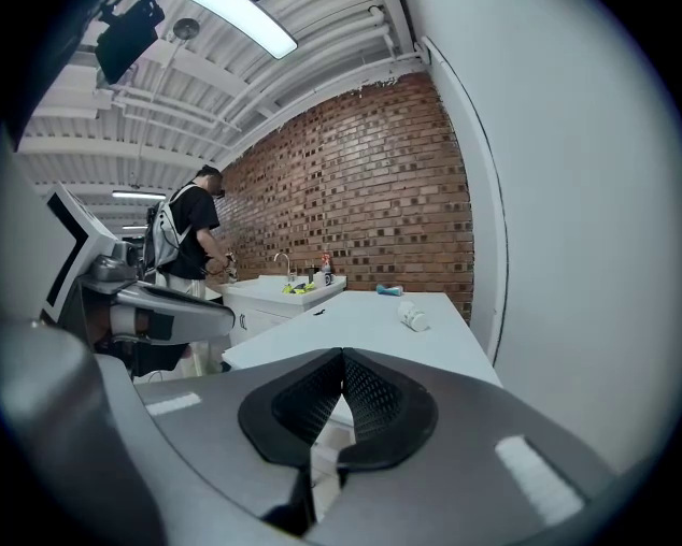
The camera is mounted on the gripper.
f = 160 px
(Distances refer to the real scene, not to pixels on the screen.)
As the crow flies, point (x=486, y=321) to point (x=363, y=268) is 783 millimeters.
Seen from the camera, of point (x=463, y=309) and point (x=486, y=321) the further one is point (x=463, y=309).
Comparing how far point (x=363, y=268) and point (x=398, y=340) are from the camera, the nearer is point (x=398, y=340).
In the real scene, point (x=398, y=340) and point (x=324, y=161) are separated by 1345 millimeters, point to point.
